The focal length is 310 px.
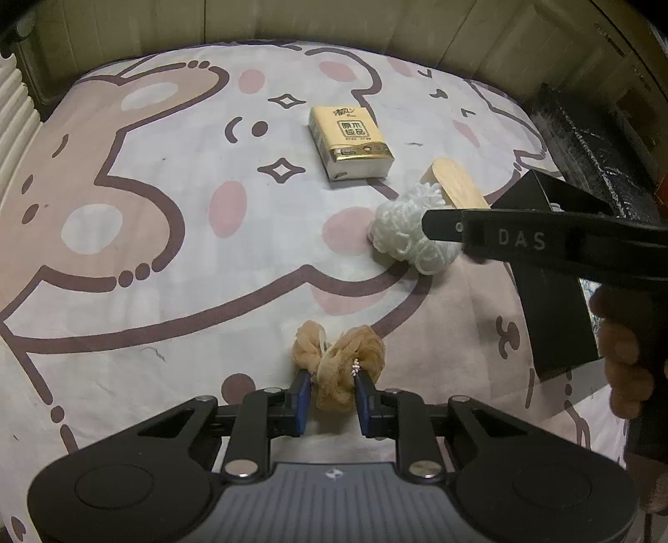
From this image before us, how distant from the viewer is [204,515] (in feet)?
0.15

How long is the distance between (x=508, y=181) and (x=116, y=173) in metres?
0.42

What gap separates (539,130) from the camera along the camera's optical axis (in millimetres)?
416

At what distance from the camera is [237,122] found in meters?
0.25

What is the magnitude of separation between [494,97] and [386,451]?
0.54m

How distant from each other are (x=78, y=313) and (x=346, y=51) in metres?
0.44

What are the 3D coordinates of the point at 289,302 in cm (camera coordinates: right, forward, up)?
(-3.0, 20.9, 0.0)

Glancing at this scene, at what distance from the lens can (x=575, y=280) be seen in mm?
199

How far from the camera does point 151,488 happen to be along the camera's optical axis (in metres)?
0.05

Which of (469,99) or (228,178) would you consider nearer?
(228,178)

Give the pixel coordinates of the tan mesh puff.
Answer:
(340, 359)

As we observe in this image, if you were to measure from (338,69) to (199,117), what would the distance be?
186 millimetres

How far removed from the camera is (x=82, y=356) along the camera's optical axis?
16.5 cm

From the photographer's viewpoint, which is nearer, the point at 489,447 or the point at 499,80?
the point at 489,447

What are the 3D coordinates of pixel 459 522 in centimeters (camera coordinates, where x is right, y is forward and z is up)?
(2.2, 4.3, -4.0)

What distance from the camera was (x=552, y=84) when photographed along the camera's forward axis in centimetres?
38.7

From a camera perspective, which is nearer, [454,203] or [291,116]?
[454,203]

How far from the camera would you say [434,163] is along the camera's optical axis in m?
0.26
